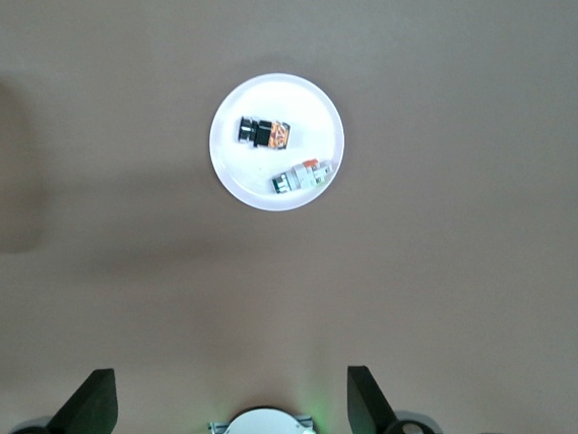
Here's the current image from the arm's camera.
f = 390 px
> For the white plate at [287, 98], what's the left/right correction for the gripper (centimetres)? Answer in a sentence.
The horizontal offset in the image from the tool tip to the white plate at [287, 98] is 5.6 centimetres to the right.
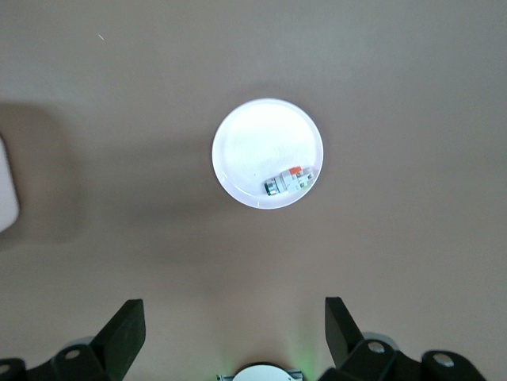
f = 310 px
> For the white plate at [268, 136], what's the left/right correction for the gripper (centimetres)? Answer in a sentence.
The horizontal offset in the image from the tool tip to the white plate at [268, 136] is 3.6 centimetres to the right.
